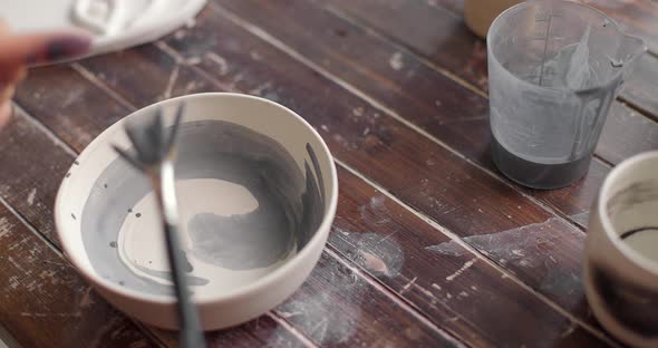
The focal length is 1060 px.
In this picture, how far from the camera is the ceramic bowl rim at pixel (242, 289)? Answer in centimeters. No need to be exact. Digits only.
55
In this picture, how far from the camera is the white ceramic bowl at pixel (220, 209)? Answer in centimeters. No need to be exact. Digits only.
64
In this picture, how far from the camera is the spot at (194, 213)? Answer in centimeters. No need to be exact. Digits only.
64
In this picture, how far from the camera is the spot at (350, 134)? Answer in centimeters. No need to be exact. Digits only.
69
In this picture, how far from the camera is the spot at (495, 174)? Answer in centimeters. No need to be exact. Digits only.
67
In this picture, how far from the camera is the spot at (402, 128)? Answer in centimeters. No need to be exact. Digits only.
70
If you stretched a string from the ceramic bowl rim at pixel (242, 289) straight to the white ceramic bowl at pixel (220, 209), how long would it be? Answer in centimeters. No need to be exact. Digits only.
11
